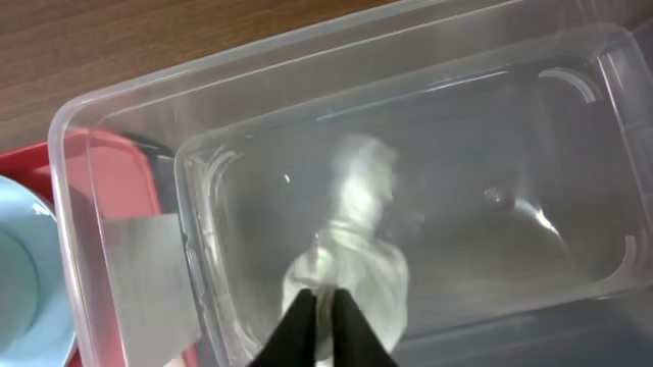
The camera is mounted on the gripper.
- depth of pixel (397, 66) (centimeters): 22.0
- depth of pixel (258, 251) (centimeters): 23.5
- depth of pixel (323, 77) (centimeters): 19.0
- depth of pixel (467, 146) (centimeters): 22.6
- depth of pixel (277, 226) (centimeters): 23.5
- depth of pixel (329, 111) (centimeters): 23.4
